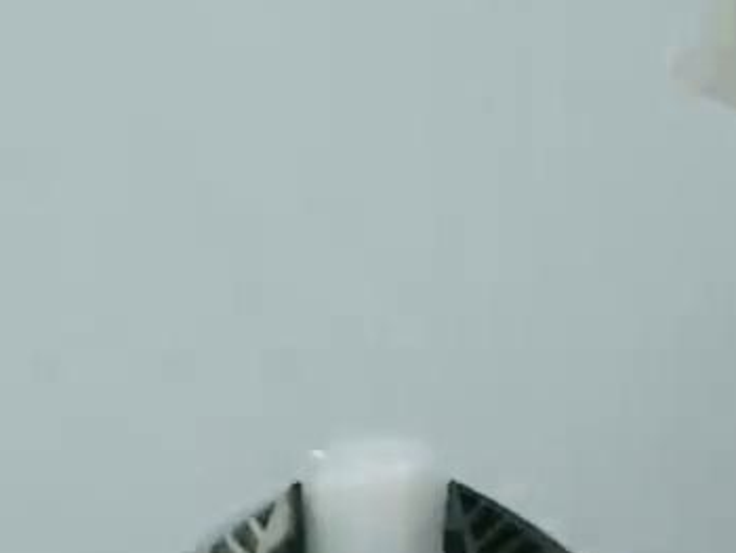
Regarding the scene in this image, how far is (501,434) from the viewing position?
1.712 feet

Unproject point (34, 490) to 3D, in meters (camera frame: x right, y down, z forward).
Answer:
(-0.179, 0.116, 0.515)

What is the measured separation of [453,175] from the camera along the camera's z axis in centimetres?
47.7

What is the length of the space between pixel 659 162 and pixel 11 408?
1.167 ft

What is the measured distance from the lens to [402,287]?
1.616 feet

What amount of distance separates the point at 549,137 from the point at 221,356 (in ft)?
0.661

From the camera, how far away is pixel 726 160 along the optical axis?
1.581 ft

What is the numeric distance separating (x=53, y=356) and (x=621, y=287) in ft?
0.974

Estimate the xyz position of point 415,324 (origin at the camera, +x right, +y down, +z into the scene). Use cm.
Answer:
(2.5, 2.6, 49.9)

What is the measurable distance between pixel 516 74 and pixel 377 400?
7.23 inches

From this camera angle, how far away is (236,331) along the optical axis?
1.622 ft

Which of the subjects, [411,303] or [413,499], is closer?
[413,499]

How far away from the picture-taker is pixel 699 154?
0.480 meters

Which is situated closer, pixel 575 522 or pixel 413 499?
pixel 413 499

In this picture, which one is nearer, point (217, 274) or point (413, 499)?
point (413, 499)

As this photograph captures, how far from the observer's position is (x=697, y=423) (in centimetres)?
52.8

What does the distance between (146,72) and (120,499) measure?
0.227 meters

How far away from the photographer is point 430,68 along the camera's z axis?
0.461 m

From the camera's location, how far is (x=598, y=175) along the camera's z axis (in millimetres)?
481

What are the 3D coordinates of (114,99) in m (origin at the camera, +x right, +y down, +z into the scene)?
(-0.117, -0.081, 0.458)

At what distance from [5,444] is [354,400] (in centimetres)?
18.4
